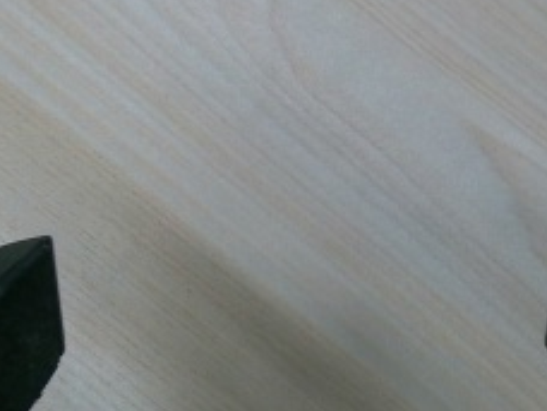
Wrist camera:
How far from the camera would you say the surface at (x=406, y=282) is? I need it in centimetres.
13.8

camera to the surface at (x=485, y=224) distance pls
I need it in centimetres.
14.2

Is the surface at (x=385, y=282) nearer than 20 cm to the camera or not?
Yes.

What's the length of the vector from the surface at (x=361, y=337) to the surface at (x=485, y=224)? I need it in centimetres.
4.6

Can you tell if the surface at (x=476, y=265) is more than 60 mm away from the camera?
Yes.

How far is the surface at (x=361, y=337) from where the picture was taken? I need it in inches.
5.3

